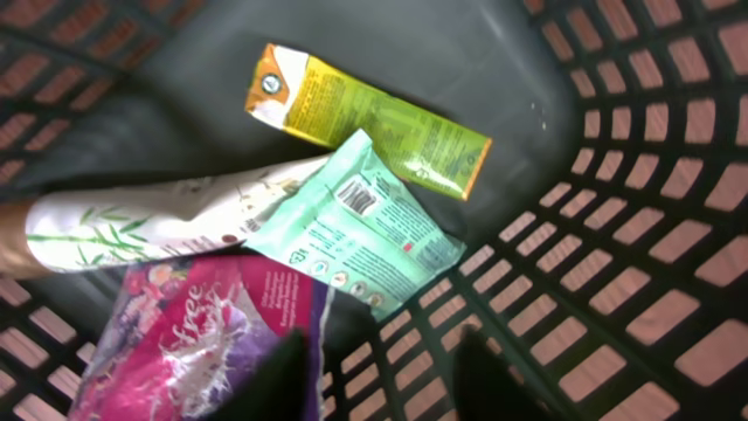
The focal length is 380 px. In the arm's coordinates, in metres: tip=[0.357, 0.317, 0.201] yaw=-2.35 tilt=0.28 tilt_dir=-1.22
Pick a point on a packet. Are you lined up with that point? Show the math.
Packet: at (316, 103)
Where the gripper would land: (346, 225)
Error right in the image ≈ -0.017 m
Error up in the image ≈ 0.070 m
Image right, in the arm's axes = (cos(yaw), sin(yaw)) = (cos(-2.35), sin(-2.35)) = (-0.703, -0.711)
Image up, in the arm's axes = (-sin(yaw), cos(yaw)) = (0.711, -0.703)
Move = error right × image right + error up × image up = -0.017 × (-0.703, -0.711) + 0.070 × (0.711, -0.703) = (0.062, -0.037) m
Goal = tip + move = (0.357, 0.317) + (0.062, -0.037) = (0.419, 0.280) m
Distance to move = √(0.062² + (-0.037)²) = 0.072 m
Lined up (within 0.02 m)? 0.072 ≥ 0.02, so no
